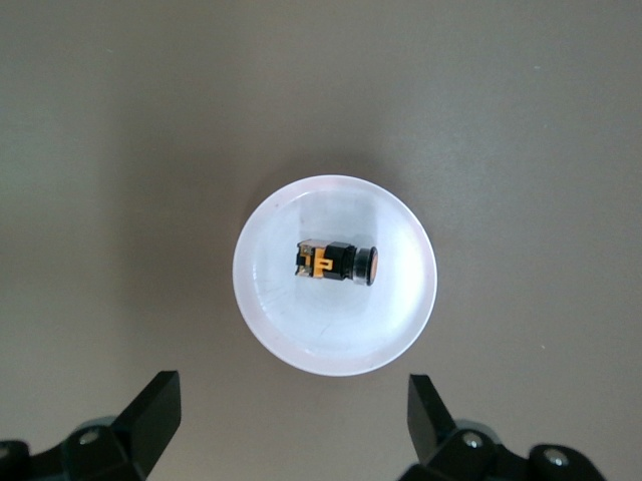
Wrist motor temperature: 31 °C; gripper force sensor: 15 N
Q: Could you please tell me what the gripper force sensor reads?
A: The gripper force sensor reads 15 N.
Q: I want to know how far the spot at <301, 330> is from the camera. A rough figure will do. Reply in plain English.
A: It's roughly 38 centimeters from the lens.
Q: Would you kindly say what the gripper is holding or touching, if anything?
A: Nothing
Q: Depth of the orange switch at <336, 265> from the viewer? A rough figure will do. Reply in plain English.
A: Somewhere near 33 centimeters.
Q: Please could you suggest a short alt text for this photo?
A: Small component on a white plate, seen from above
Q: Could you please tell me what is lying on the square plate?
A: The plate is actually round, and a small black and orange component is lying on it.
